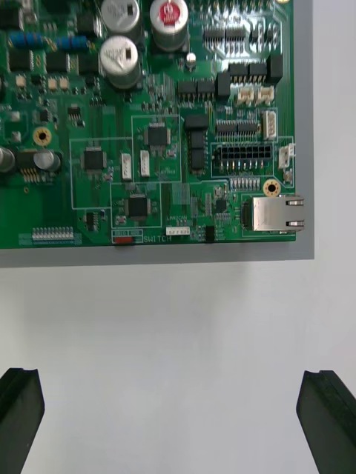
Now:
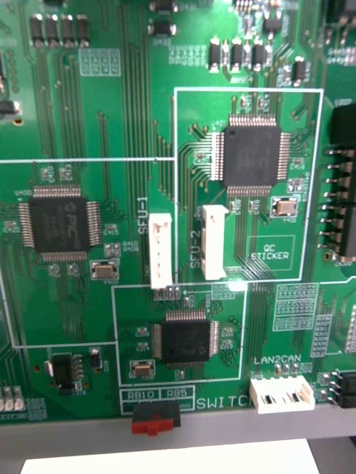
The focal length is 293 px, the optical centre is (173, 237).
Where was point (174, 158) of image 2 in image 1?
[132, 137]
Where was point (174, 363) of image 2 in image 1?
[133, 217]
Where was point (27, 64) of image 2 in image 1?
[87, 111]
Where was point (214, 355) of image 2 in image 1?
[149, 214]
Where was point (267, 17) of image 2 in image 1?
[159, 95]
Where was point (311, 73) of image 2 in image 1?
[175, 110]
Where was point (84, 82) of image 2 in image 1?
[104, 116]
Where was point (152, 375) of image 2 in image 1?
[125, 223]
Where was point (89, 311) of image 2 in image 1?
[101, 193]
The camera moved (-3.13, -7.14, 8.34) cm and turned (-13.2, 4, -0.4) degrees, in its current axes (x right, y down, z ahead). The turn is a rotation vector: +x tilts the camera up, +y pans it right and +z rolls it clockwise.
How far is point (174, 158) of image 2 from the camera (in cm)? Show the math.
Same point in image 1: (132, 137)
Lens distortion: small
With the camera's turn undone = (132, 137) rotated by (13.2, -4, 0.4) degrees = (106, 51)
Shift in y = 51 - 158 = -107 px
Pixels from centre = 51 - 237 = -186 px
Depth = (focal length * move down - pixels from centre * move ahead) / shift = (293 * (-7.14) - (-186) * 8.34) / (-107) = (-2092.02 - (-1551.24)) / (-107) = -540.78 / (-107) = 5.1 cm
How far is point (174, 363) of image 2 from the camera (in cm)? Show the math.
Same point in image 1: (133, 217)
Lens distortion: small
With the camera's turn undone = (133, 217) rotated by (13.2, -4, 0.4) degrees = (110, 146)
Shift in y = 146 - 363 = -217 px
Pixels from centre = 146 - 237 = -91 px
Depth = (focal length * move down - pixels from centre * move ahead) / shift = (293 * (-7.14) - (-91) * 8.34) / (-217) = (-2092.02 - (-758.94)) / (-217) = -1333.08 / (-217) = 6.1 cm
